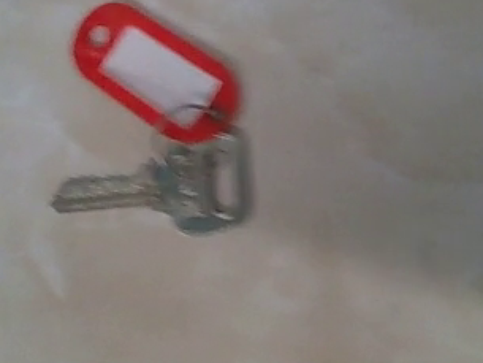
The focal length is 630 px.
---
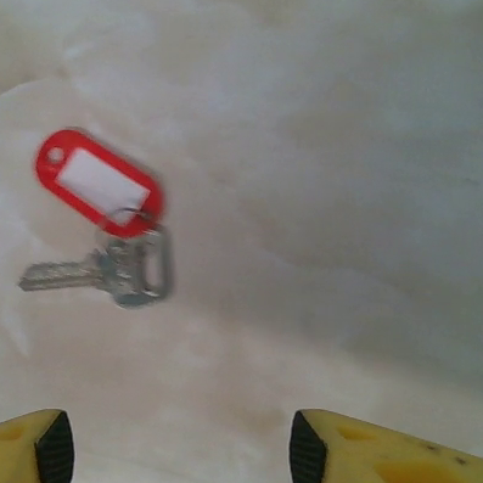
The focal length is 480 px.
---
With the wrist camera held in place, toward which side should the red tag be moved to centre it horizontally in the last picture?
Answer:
Right.
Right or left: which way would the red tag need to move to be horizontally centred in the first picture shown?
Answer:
Right.
